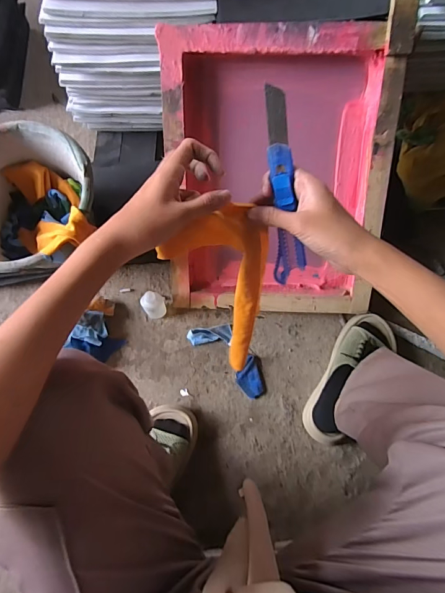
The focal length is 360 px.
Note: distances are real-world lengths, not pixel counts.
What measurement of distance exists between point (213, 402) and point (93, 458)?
406 millimetres

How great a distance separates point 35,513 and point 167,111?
541 millimetres

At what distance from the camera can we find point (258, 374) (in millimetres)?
696

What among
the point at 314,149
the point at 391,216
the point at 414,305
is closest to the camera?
the point at 414,305

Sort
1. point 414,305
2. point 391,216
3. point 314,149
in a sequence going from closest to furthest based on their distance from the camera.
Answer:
point 414,305
point 314,149
point 391,216

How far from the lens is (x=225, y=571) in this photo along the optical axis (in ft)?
1.175

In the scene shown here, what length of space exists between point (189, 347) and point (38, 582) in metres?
0.435

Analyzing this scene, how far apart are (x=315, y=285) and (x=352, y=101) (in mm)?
329

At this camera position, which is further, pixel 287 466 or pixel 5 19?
pixel 5 19

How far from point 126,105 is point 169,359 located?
0.531 m

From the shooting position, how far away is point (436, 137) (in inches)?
26.70

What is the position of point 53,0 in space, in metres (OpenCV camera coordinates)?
(-0.283, -0.495, 0.557)

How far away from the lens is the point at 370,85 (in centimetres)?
56.3

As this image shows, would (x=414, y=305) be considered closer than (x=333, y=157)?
Yes

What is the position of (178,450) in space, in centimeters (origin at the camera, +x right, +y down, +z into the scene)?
(-7.3, 25.0, 61.4)

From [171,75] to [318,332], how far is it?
52.8cm

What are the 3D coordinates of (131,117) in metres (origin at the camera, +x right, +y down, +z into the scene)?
(-0.200, -0.394, 0.756)

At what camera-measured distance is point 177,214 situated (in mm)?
290

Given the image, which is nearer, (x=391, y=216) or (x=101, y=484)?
(x=101, y=484)

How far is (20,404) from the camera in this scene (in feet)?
0.833

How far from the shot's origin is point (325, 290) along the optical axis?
0.710 meters

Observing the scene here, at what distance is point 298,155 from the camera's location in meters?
0.621

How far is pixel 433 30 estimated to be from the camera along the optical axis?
572mm
